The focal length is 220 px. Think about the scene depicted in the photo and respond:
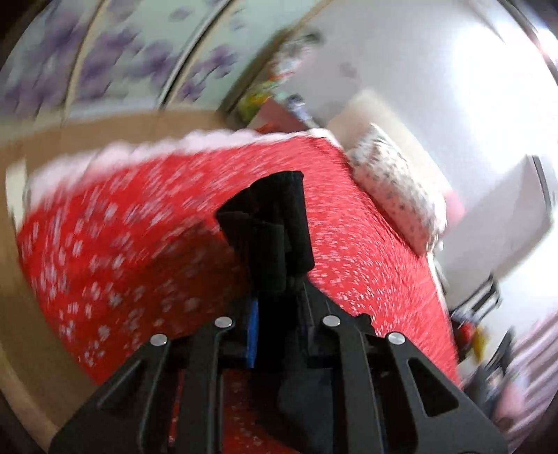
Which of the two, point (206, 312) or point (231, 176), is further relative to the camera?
point (231, 176)

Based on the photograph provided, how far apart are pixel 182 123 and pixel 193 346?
1744 mm

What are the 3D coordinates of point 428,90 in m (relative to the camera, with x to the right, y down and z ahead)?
(1.369, -1.259, 1.285)

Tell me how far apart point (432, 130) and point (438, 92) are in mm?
413

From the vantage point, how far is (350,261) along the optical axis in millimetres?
525

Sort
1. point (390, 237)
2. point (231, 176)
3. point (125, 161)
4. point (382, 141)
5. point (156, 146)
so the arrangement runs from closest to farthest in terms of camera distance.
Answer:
point (125, 161) < point (156, 146) < point (231, 176) < point (390, 237) < point (382, 141)

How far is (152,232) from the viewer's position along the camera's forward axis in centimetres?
21.0

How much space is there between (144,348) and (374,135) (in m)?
1.78

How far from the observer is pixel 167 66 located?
100.0 centimetres

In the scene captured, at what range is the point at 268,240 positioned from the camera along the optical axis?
0.11 metres

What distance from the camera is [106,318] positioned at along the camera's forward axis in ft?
0.44

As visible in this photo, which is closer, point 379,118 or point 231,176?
point 231,176

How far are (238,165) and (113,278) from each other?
1.120 feet

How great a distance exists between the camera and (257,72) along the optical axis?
63.48 inches

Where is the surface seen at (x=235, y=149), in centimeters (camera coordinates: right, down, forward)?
(-10.2, -18.9, 48.1)

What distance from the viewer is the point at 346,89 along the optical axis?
157.5 centimetres

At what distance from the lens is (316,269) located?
40.5cm
